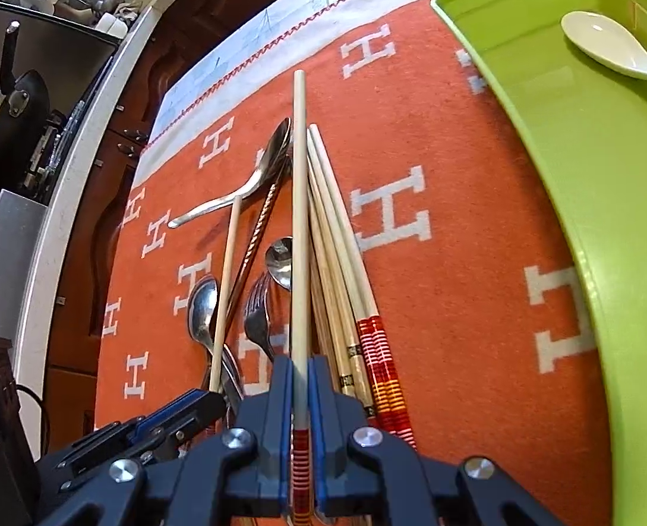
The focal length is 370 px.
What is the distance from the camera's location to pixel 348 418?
0.295ft

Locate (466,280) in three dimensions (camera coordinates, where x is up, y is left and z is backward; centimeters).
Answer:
(-0.8, -6.5, -15.6)

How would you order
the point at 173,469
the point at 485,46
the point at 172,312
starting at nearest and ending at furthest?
the point at 173,469 < the point at 485,46 < the point at 172,312

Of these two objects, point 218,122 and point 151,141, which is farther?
point 151,141

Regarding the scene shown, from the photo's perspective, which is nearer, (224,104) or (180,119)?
(224,104)

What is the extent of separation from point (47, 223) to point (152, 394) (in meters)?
0.328

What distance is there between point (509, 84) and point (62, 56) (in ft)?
3.215

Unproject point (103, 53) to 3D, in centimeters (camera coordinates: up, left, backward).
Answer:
(53.0, 53.4, -67.1)

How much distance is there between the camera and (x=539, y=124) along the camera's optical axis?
14.7 centimetres

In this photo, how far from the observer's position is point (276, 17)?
1.252 feet

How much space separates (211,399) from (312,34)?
0.326m

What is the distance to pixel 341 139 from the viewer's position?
23.2 centimetres

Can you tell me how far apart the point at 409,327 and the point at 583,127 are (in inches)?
5.18

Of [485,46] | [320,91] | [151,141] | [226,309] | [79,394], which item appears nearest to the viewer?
[485,46]

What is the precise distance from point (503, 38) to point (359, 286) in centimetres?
17.3

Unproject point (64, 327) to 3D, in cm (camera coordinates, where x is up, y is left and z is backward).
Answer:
(-8.7, 35.4, -40.2)

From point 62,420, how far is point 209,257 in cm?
34.3

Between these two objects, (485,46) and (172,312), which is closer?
(485,46)

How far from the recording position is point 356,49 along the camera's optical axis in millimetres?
256

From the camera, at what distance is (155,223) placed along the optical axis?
0.367m

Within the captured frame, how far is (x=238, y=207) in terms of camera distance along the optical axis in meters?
0.266

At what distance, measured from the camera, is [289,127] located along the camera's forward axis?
0.245 metres

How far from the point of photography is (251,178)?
266 millimetres
